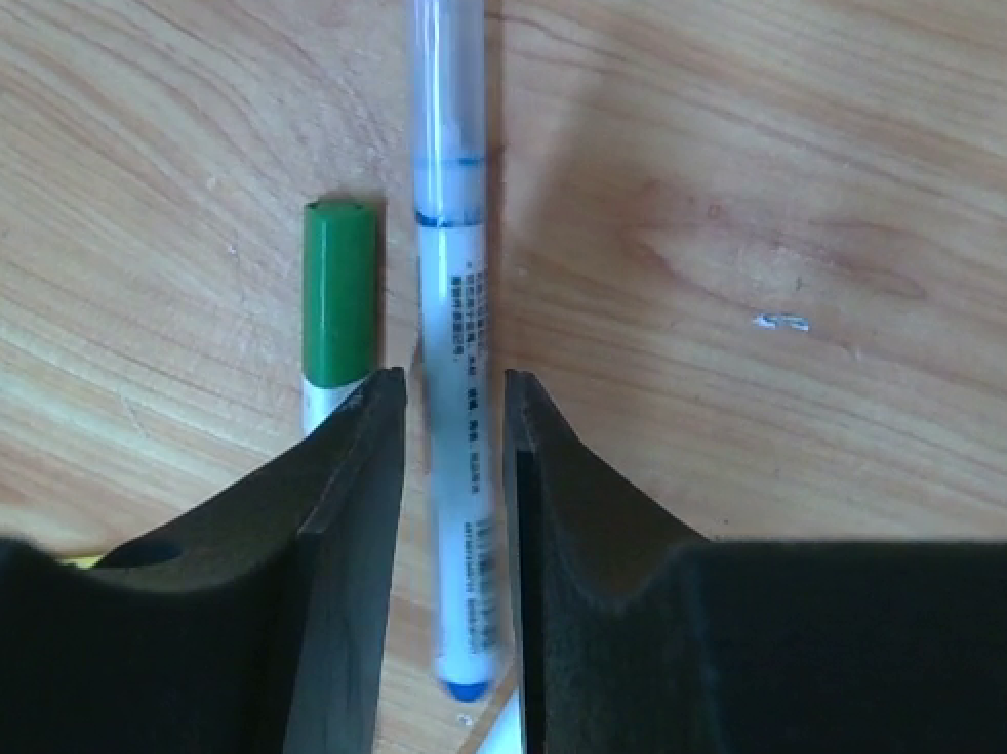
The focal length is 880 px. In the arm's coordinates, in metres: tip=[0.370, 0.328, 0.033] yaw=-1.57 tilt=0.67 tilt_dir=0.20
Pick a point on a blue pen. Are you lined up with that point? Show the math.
Blue pen: at (454, 283)
Spot straight below the gripper: (455, 386)
Offset right in the picture ≈ 0.000 m
Offset up in the picture ≈ 0.018 m
Picture right, in the arm's axes = (cos(yaw), sin(yaw)) = (cos(-1.57), sin(-1.57)) = (0.001, -1.000)
Picture up, in the arm's axes = (-sin(yaw), cos(yaw)) = (1.000, 0.001)
Move = offset right * picture right + offset up * picture up = 0.000 * (0.001, -1.000) + 0.018 * (1.000, 0.001) = (0.018, 0.000) m
Goal = tip + move = (0.370, 0.328) + (0.018, 0.000) = (0.388, 0.328) m
Length of the move = sqrt(0.018^2 + 0.000^2) = 0.018 m
Lined up (within 0.02 m)? 0.018 < 0.02, so yes
